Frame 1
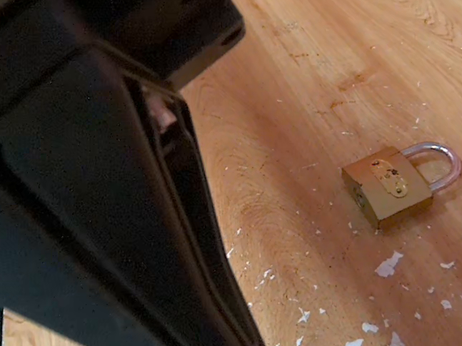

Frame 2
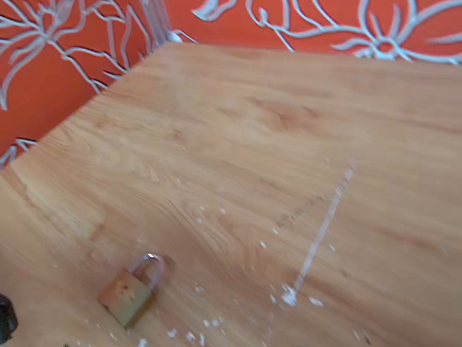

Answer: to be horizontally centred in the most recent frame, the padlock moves right.
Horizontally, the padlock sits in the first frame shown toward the right.
